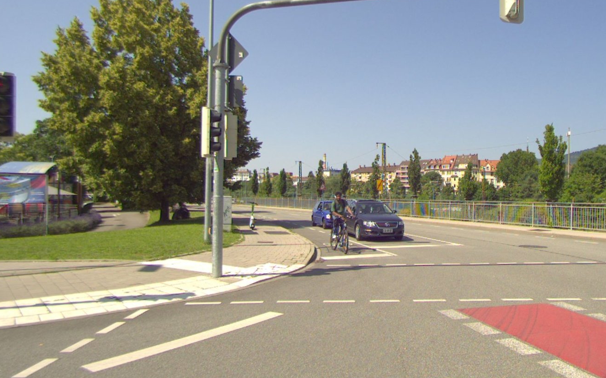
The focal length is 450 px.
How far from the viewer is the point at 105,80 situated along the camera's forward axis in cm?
2017

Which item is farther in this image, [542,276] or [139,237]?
[139,237]

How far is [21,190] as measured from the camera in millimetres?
17466

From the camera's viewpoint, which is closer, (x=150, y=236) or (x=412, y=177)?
(x=150, y=236)

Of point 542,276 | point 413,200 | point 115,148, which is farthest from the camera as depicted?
point 413,200

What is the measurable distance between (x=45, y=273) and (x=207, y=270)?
265cm

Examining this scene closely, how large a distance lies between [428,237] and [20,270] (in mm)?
11878

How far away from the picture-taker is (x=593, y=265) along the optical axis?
9100 mm

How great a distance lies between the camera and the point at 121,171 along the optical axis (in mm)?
21654

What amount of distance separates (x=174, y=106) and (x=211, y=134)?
15.5 meters

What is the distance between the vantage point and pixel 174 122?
73.7ft

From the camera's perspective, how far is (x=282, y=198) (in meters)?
64.5

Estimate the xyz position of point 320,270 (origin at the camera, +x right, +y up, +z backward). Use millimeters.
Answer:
(395, -1635, -9479)

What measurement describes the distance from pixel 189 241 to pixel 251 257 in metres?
2.68

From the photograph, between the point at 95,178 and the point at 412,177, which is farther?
the point at 412,177

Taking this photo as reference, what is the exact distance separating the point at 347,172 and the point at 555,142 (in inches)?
1118

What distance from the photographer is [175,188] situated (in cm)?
2226

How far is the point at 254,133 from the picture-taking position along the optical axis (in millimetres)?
27302

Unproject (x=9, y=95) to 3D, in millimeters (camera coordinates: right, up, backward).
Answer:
(-3884, 1200, -6648)

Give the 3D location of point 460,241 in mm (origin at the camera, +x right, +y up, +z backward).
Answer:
(5176, -1670, -14404)

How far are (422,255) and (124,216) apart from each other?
28484 millimetres

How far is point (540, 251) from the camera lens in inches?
455

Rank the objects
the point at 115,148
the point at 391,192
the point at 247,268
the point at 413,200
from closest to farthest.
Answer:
the point at 247,268 → the point at 115,148 → the point at 413,200 → the point at 391,192
